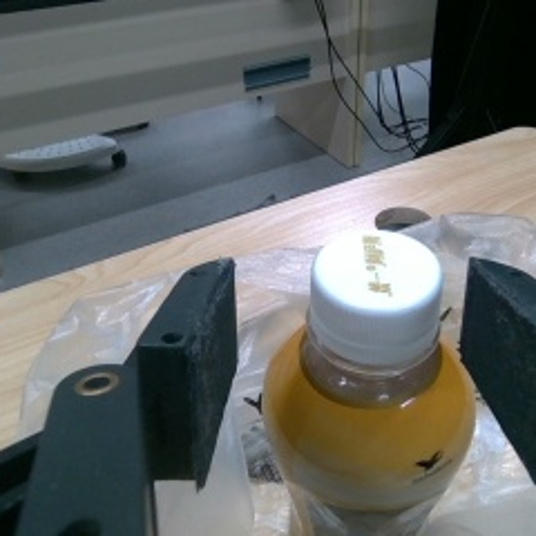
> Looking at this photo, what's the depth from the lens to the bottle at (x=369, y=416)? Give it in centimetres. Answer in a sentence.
The estimated depth of the bottle at (x=369, y=416) from the camera is 11.3 centimetres.
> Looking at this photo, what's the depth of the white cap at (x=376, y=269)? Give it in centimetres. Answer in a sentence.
The estimated depth of the white cap at (x=376, y=269) from the camera is 10.7 centimetres.
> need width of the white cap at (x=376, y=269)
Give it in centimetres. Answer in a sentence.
A gripper closing on the white cap at (x=376, y=269) needs an opening of about 2.8 centimetres.
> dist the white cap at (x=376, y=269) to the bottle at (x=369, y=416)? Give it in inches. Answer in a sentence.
The real-world distance between the white cap at (x=376, y=269) and the bottle at (x=369, y=416) is approximately 1.4 inches.
